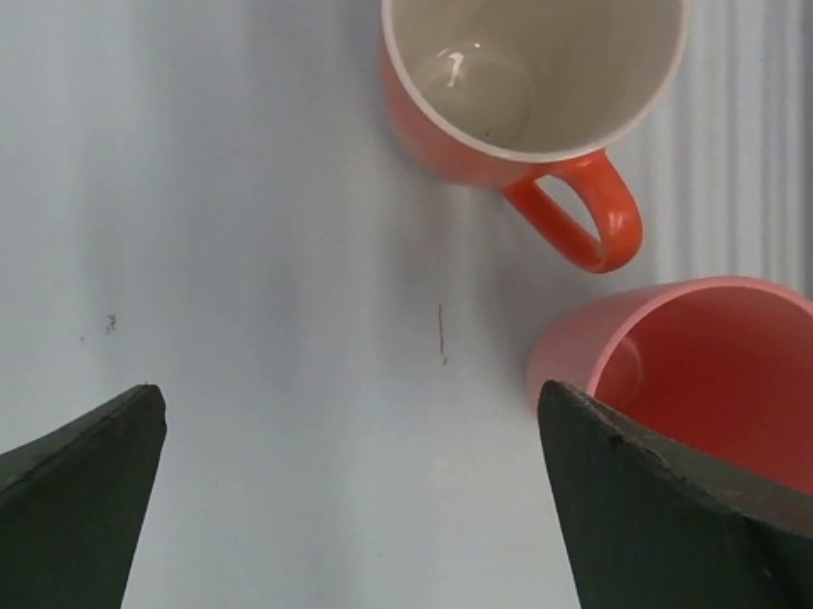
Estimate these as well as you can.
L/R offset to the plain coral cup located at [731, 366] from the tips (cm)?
12.7 centimetres right
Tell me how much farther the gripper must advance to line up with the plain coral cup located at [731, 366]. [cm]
4.6 centimetres
